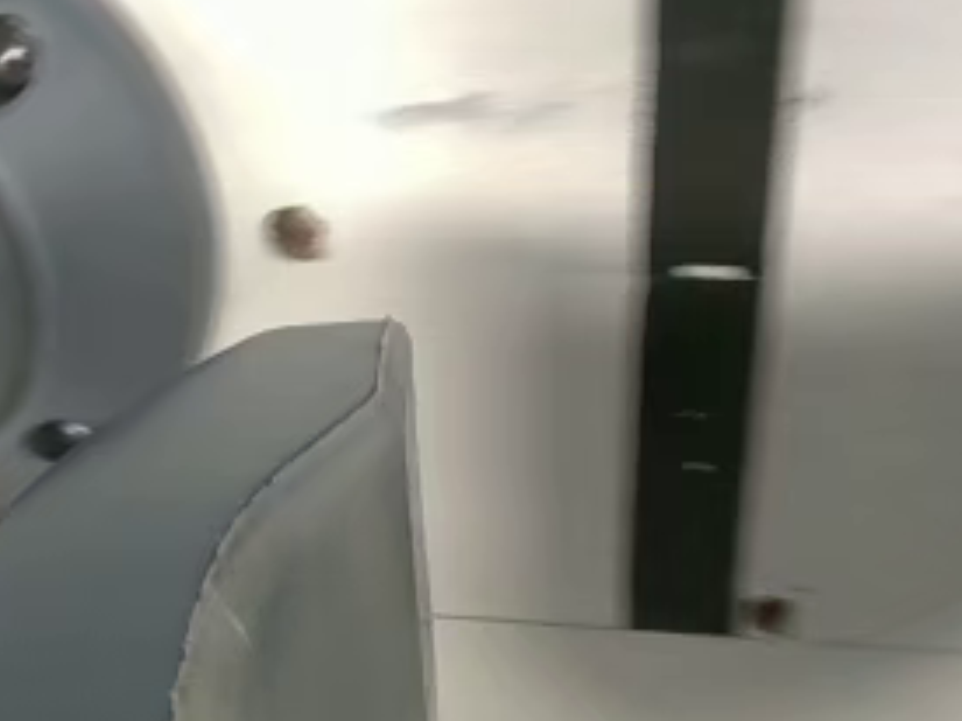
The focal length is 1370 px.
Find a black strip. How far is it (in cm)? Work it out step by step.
Pixel: (732, 110)
Edge pixels: (647, 128), (779, 139)
Apparent span = sqrt((779 - 647)^2 + (139 - 128)^2) = 132 px
Real span ≈ 1.9 cm
Depth = focal length * real span / apparent span = 1370 * 1.9 / 132 = 19.7 cm
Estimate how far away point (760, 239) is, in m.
0.200
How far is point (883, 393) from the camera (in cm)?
21.0
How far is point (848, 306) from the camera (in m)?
0.203
